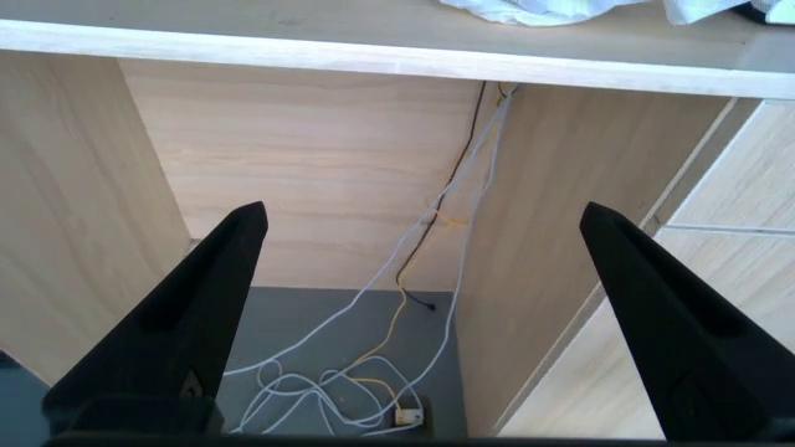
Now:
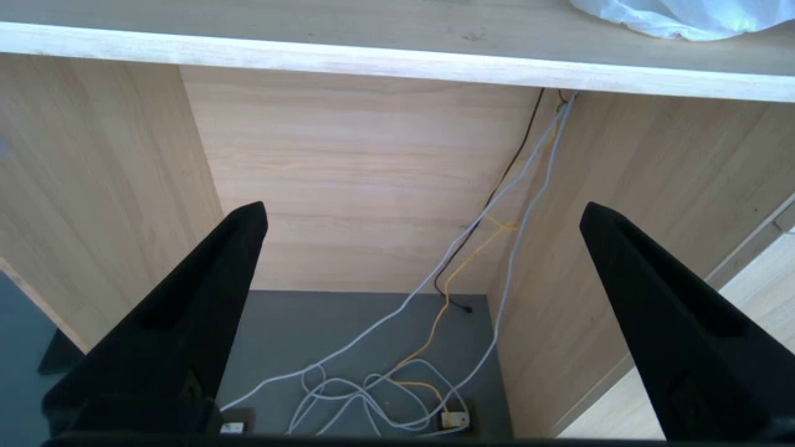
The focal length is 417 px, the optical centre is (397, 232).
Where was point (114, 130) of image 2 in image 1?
[31, 122]
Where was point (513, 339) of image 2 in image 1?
[468, 337]
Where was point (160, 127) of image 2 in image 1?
[94, 120]
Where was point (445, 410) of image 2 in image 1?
[397, 407]
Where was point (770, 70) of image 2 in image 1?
[568, 55]
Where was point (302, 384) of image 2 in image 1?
[257, 379]
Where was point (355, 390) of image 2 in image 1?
[310, 386]
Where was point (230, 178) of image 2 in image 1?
[181, 172]
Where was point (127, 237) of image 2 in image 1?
[50, 229]
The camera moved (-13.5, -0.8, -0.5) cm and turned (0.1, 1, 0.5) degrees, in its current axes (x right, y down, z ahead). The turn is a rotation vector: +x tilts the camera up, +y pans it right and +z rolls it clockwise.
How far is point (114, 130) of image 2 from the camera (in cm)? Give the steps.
In image 1: (31, 122)
Lens distortion: small
With the camera's turn undone = (31, 122) rotated by (-0.1, -1, -0.5) degrees = (17, 124)
Parallax in x = 17 - 114 = -97 px
Pixels from centre = 17 - 397 = -380 px
Depth = (focal length * move right - pixels from centre * move ahead) / parallax = (417 * (-13.5) - (-380) * (-0.5)) / (-97) = (-5629.5 - 190) / (-97) = -5819.5 / (-97) = 60.0 cm
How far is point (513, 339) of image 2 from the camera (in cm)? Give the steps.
In image 1: (468, 337)
Lens distortion: small
With the camera's turn undone = (468, 337) rotated by (-0.1, -1, -0.5) degrees = (461, 337)
Parallax in x = 461 - 513 = -52 px
Pixels from centre = 461 - 397 = 64 px
Depth = (focal length * move right - pixels from centre * move ahead) / parallax = (417 * (-13.5) - 64 * (-0.5)) / (-52) = (-5629.5 - (-32)) / (-52) = -5597.5 / (-52) = 107.6 cm
